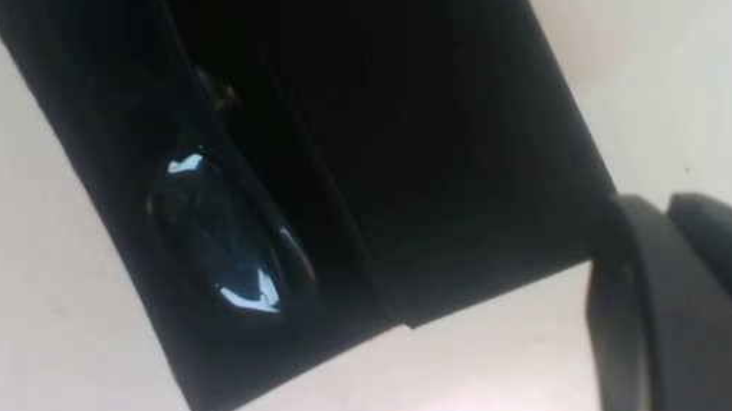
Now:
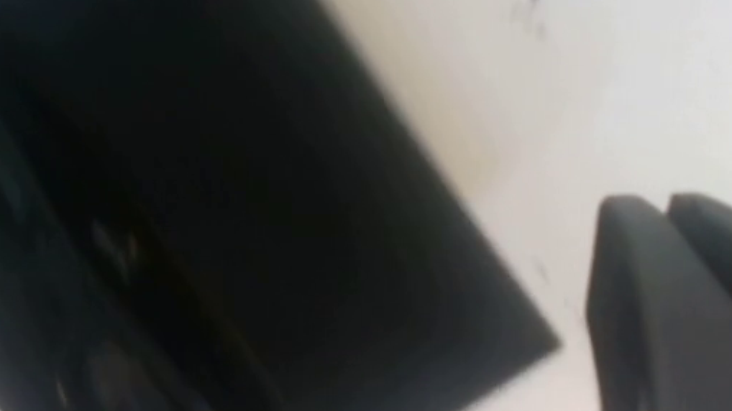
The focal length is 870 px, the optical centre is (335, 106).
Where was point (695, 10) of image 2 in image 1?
out of view
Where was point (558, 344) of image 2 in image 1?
hidden
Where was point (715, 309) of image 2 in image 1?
on the gripper
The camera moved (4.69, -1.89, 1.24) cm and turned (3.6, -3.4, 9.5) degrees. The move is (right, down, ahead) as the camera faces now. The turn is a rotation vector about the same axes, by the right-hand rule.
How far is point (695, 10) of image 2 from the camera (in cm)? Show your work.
Match in image 1: out of view, so can't triangulate
Depth ≈ 27.3 cm
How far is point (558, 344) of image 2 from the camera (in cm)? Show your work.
Match in image 1: hidden, so can't triangulate
Depth ≈ 27.3 cm
